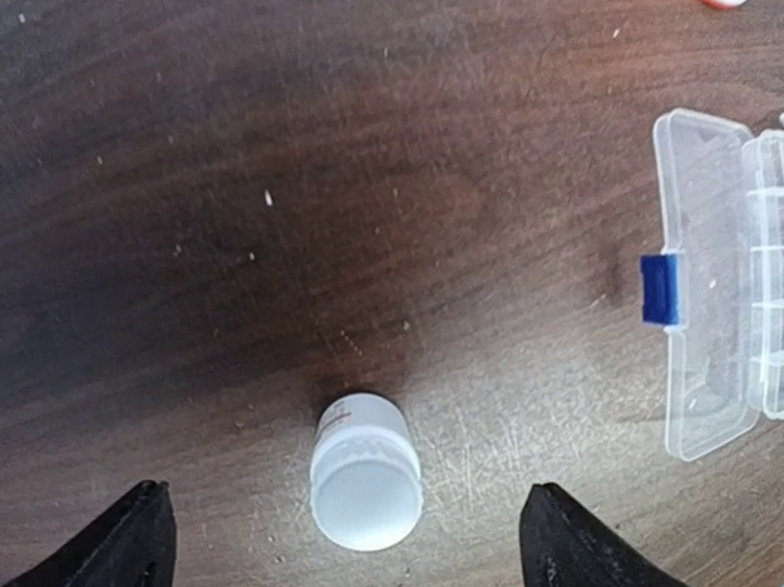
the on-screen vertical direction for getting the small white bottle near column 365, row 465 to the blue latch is up
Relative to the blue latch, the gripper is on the left.
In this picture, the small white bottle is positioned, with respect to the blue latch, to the left.
